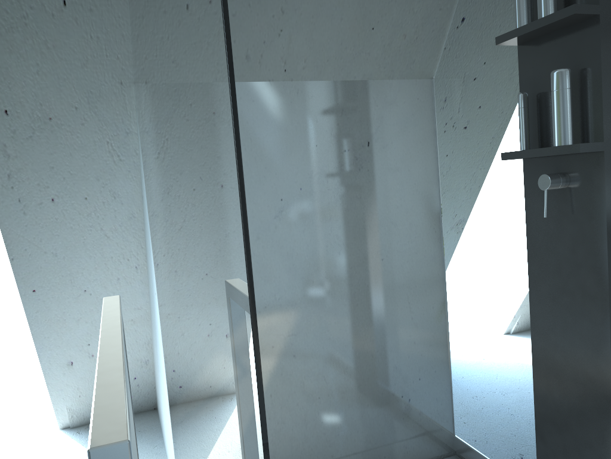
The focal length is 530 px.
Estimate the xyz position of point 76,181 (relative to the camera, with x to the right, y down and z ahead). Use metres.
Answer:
(-0.72, -0.15, 1.66)

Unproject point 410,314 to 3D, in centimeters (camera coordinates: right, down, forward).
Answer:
(37, 30, 188)

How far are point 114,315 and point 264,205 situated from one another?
0.91 m

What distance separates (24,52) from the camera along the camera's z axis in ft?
4.52

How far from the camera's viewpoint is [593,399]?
1278 millimetres

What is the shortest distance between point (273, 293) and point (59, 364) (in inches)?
42.5

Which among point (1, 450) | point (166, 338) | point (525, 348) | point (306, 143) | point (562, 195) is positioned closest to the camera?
point (562, 195)

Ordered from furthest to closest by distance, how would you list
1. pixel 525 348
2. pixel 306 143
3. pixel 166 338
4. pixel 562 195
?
pixel 306 143
pixel 525 348
pixel 166 338
pixel 562 195

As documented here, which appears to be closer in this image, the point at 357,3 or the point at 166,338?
the point at 166,338

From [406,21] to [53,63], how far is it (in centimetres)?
105

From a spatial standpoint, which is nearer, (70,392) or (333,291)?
(333,291)

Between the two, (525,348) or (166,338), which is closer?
(166,338)

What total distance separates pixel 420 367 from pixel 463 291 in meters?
0.32

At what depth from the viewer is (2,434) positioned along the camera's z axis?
2.42 metres

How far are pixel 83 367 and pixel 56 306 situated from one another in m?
0.40

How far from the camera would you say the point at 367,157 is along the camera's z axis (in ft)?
5.87

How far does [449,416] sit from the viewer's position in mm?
1961

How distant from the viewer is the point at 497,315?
65.8 inches

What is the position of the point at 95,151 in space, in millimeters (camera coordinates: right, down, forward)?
(-643, -239, 1621)

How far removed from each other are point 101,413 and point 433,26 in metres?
1.63

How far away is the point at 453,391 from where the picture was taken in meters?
1.94

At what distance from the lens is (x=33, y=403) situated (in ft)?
8.76

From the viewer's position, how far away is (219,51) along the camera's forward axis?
416 mm
